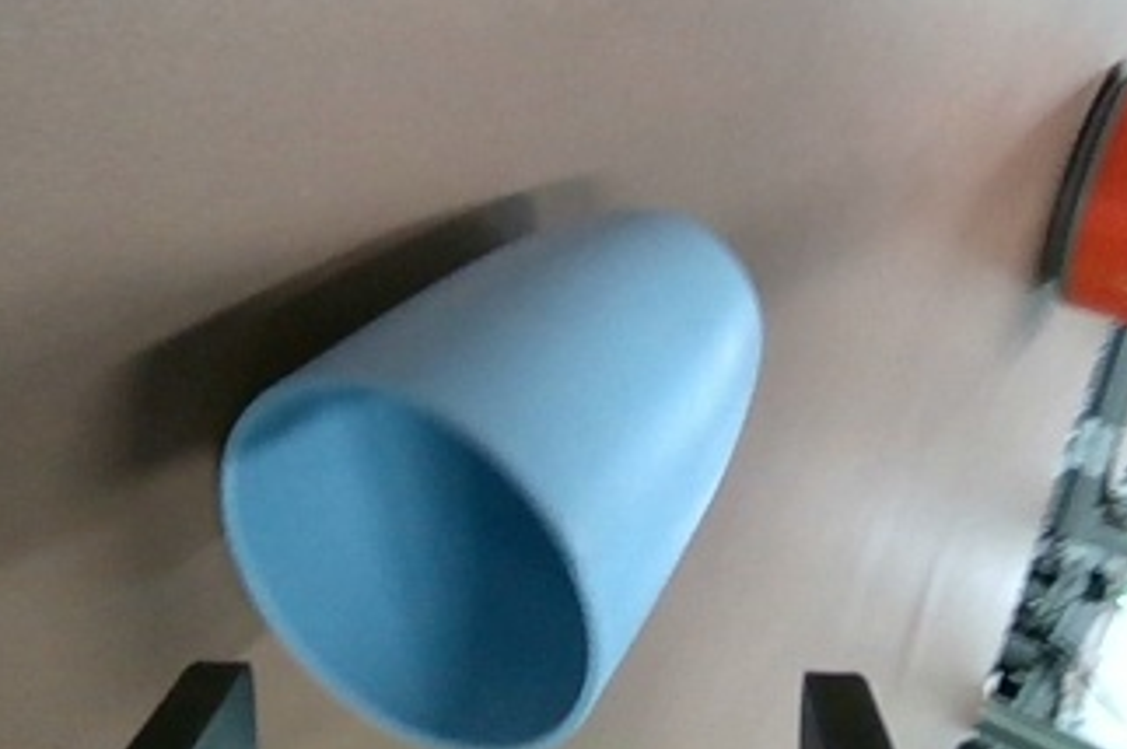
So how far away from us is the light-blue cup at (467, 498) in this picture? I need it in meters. 0.263 m
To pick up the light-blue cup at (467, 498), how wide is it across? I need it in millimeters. 69 mm
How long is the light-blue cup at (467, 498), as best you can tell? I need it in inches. 4.4 in
